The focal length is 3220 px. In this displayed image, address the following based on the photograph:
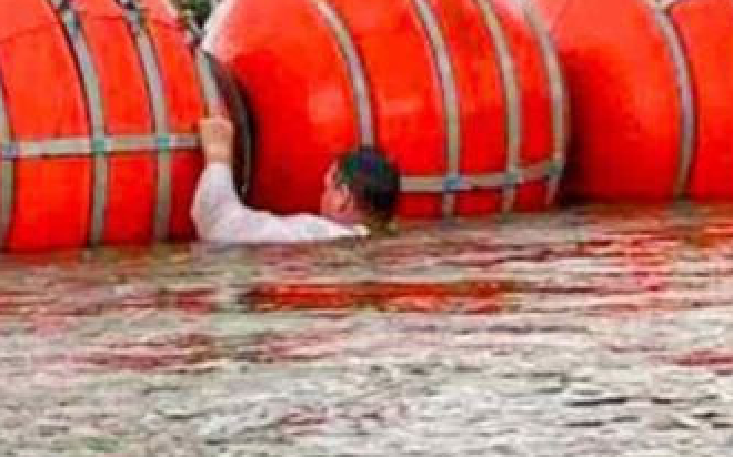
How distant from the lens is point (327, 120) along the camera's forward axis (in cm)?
1238

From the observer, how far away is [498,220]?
12577 millimetres

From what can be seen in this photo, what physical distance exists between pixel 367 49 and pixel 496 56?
0.56 m

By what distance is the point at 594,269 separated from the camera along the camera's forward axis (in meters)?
10.4

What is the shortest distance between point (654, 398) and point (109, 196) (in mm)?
5176

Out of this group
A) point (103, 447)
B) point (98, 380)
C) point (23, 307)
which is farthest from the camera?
point (23, 307)

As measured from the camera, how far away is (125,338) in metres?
8.48

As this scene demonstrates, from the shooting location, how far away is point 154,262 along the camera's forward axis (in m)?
11.1

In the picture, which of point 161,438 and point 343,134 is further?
point 343,134

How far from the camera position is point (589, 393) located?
6.95m

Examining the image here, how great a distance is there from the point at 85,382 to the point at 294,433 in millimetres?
1132

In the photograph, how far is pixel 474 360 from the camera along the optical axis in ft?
25.2

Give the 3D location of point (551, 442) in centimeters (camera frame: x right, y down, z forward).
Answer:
(36, 41, 619)

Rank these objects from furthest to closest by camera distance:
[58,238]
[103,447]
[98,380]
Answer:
[58,238]
[98,380]
[103,447]

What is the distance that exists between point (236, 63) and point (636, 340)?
4.89 meters

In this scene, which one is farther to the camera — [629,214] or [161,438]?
[629,214]

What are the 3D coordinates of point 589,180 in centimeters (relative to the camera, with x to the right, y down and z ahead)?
(95, -20, 1362)

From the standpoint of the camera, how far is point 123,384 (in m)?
7.36

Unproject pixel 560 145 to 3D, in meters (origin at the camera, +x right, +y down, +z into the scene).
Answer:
(0.80, -0.34, 13.18)

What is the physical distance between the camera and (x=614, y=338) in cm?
812

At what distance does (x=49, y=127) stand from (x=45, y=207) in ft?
0.95

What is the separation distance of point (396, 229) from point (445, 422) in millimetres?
5593

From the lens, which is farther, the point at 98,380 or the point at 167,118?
the point at 167,118
